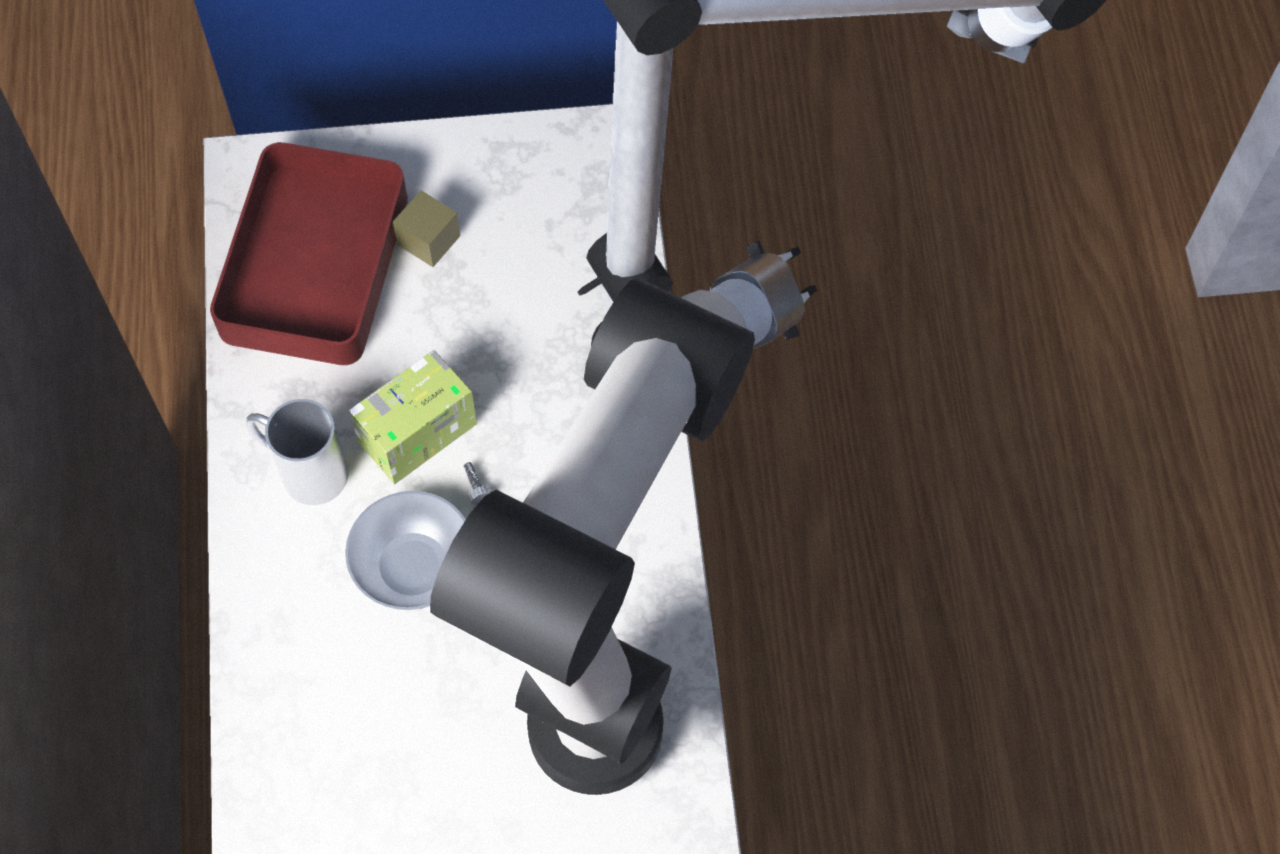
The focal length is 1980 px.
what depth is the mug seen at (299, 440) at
~2.09 m
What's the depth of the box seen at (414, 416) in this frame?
~2.04 m
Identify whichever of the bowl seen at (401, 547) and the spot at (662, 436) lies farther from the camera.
the bowl seen at (401, 547)
